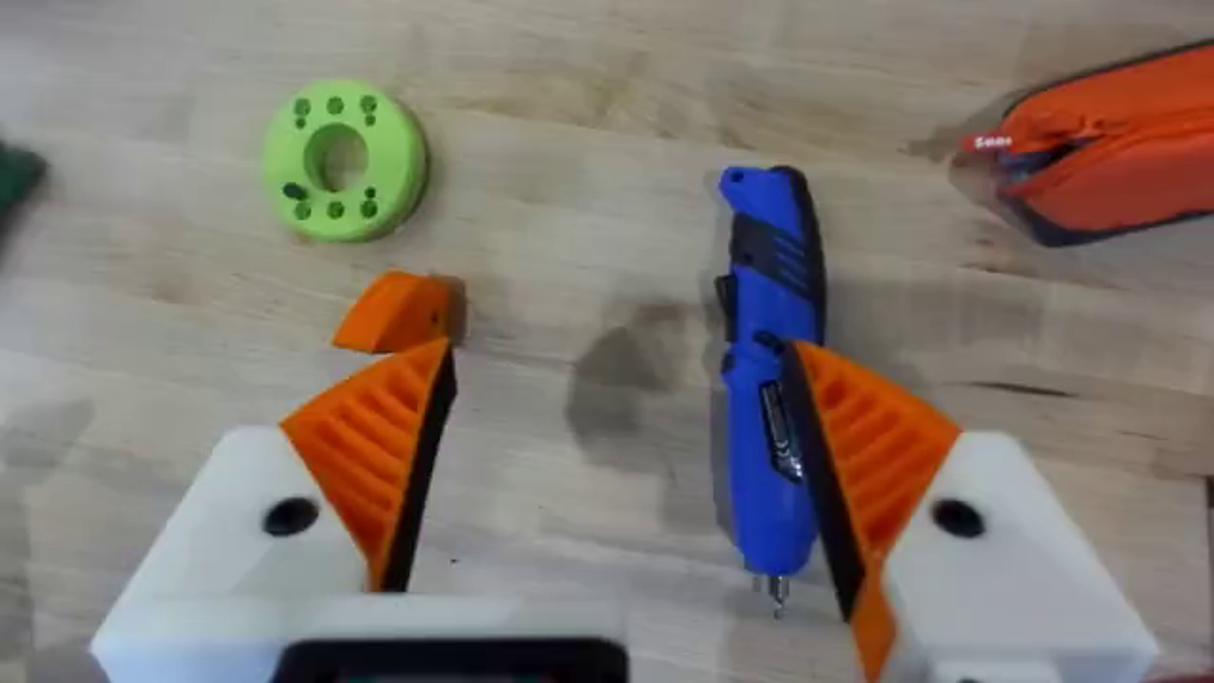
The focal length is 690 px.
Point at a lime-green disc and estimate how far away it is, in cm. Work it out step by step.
Position in the image: (338, 107)
Edge pixels: (264, 161), (425, 161)
Apparent size = 425 − 264 = 161 px
True size ≈ 8.9 cm
Distance from the camera = focal length × true size / apparent size = 690 × 8.9 / 161 = 38.1 cm
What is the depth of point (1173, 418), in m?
0.35
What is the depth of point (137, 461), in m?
0.41
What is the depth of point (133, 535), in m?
0.41
